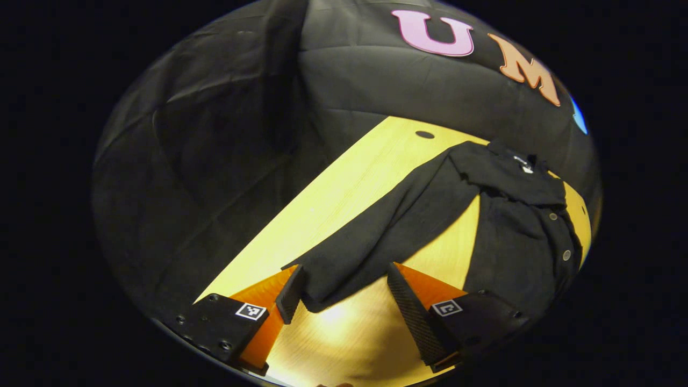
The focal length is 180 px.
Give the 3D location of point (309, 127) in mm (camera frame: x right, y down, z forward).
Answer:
(-155, -349, 703)

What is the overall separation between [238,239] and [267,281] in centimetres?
48.7

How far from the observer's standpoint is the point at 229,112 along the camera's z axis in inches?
12.97

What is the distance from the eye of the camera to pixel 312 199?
23.0 centimetres

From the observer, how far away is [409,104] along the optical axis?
490 mm

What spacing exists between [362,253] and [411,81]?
0.613 metres

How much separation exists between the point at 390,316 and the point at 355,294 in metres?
0.041

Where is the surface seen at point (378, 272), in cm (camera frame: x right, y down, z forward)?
(3.2, 8.4, 14.6)

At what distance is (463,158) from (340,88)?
21.23 inches

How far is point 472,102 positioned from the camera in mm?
375

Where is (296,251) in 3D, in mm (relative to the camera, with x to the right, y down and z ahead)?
(-50, 69, 167)

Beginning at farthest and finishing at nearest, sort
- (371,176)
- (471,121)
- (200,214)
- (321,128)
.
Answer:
1. (321,128)
2. (471,121)
3. (200,214)
4. (371,176)

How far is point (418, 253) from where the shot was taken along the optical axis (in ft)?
0.524

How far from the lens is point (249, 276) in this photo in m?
0.141

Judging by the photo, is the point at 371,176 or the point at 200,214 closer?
the point at 371,176

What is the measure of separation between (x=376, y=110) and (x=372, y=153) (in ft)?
1.212

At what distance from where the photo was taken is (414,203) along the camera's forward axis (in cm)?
21.1

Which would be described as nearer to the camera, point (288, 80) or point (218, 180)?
point (218, 180)

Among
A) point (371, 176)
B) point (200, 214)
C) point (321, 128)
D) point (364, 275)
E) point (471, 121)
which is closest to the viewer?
point (364, 275)

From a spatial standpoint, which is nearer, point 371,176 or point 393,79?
point 371,176

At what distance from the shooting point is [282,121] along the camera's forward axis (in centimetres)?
53.8

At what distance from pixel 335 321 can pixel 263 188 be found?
52.6 cm

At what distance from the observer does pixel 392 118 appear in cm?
50.9
